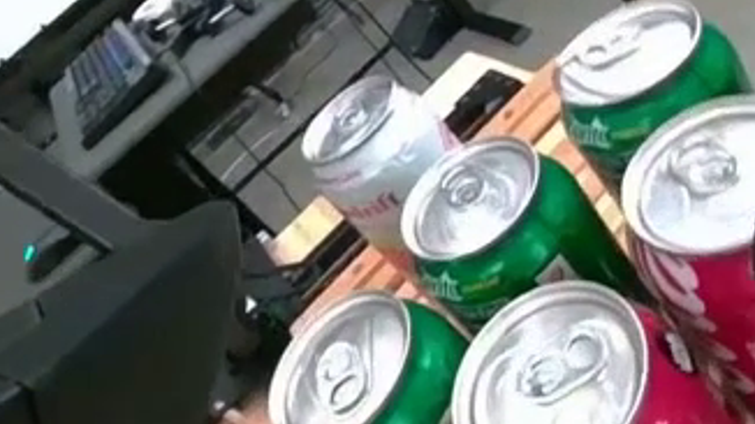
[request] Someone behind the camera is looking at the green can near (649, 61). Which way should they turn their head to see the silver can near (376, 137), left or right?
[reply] left
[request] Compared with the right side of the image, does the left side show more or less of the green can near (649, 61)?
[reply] less
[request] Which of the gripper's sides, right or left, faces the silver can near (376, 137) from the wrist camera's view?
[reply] left
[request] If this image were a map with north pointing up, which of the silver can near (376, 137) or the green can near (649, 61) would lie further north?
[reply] the green can
